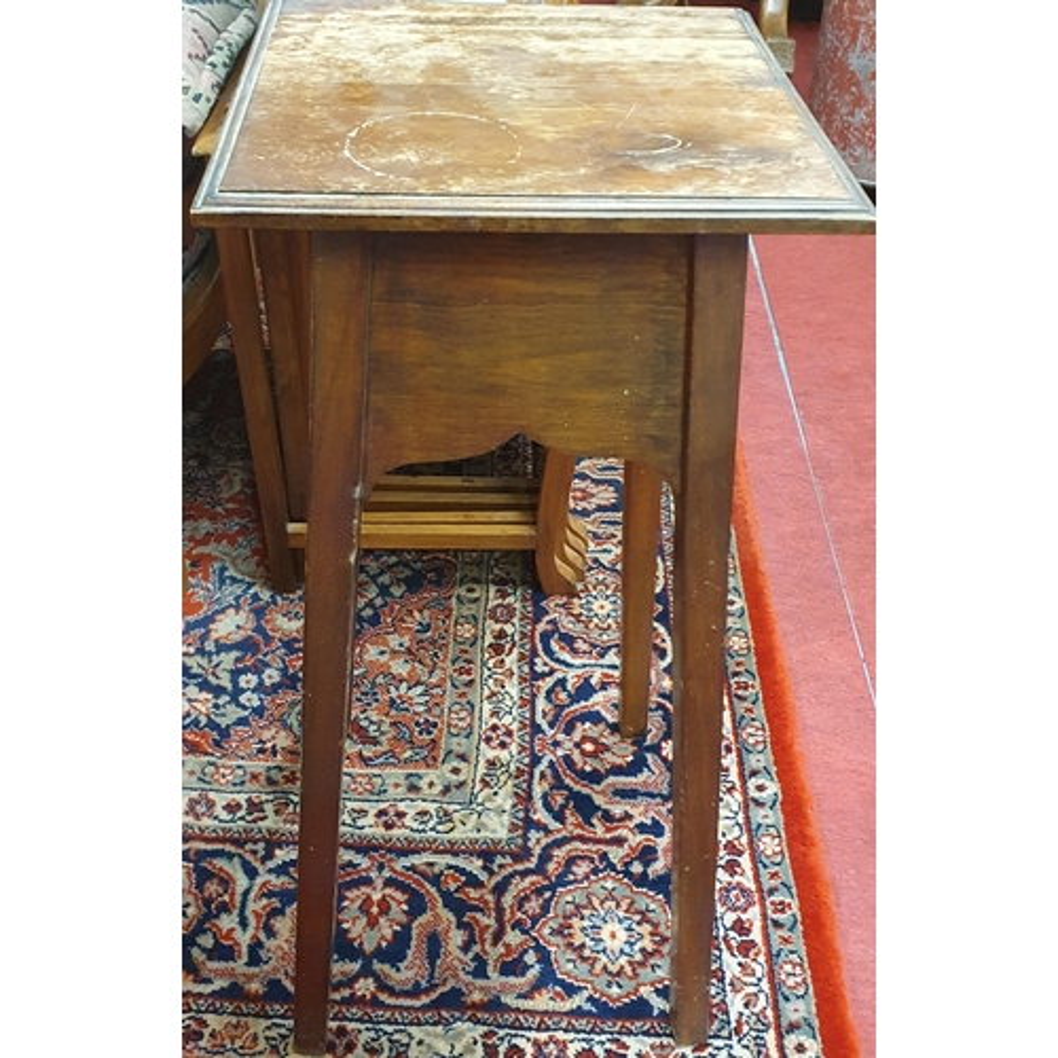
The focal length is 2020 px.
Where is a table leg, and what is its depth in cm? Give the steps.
Position in the image: (326, 608)
Opposite edges: (307, 1052), (345, 233)
Apparent size = √((345 - 307)² + (1052 - 233)²) = 820 px
Physical size ≈ 59.5 cm
Distance = focal length · physical size / apparent size = 2020 · 59.5 / 820 = 146.6 cm
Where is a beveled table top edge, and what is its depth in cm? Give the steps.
Position in the image: (530, 214)
Opposite edges: (193, 208), (872, 214)
Apparent size = √((872 - 193)² + (214 - 208)²) = 679 px
Physical size ≈ 44.1 cm
Distance = focal length · physical size / apparent size = 2020 · 44.1 / 679 = 131.2 cm
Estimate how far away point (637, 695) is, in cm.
194.0
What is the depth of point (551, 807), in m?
1.895
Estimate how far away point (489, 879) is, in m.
1.812
